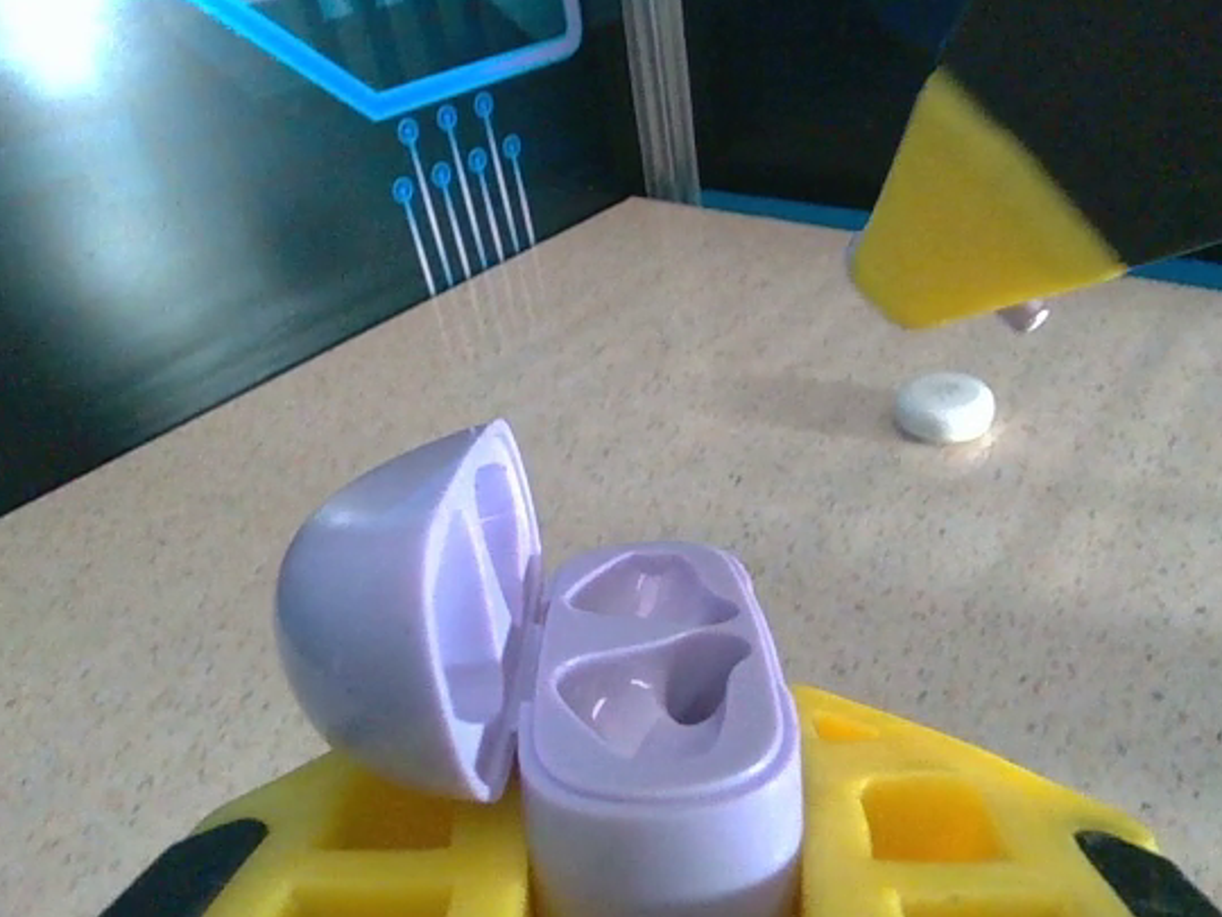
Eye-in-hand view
* **depth order the charging case vs the small white round disc - farther:** The small white round disc
* **the small white round disc width estimate:** 2.0 in
* **estimated 3D distance, the small white round disc @ (944, 408) to the charging case @ (661, 736):** 16.0 in
